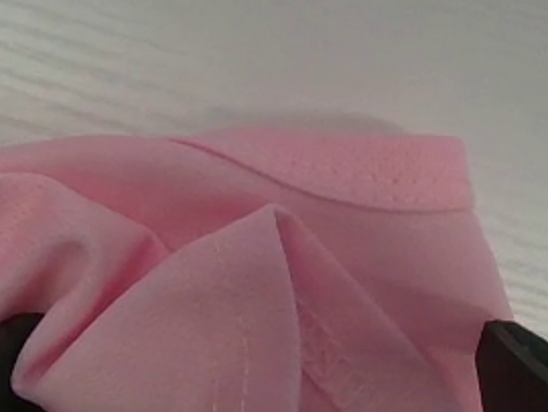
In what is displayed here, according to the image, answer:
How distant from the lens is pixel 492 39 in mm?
162

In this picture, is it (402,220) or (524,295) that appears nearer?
(402,220)

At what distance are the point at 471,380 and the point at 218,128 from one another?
0.225 feet

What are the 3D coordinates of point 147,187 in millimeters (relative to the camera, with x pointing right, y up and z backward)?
(-22, 3, -137)

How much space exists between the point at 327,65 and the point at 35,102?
5.7cm

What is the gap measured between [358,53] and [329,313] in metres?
0.05

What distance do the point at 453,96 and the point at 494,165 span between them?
1.7 cm

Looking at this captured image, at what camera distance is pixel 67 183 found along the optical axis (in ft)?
0.45

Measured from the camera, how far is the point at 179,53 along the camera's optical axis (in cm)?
15.5

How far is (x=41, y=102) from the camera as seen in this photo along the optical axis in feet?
0.50

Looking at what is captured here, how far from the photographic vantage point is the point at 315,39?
0.518 feet

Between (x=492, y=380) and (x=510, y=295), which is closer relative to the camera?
(x=492, y=380)

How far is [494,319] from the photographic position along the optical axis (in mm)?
151

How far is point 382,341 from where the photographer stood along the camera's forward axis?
0.460 ft

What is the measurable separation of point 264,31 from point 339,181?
0.04 m

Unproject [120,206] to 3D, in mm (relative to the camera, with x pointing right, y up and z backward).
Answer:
(-26, 0, -137)

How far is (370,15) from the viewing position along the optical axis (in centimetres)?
15.9

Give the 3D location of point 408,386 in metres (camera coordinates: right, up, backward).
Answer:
(0.024, -0.033, -0.141)

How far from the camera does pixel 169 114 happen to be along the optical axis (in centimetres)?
15.5

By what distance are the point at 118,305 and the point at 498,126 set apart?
0.09 metres
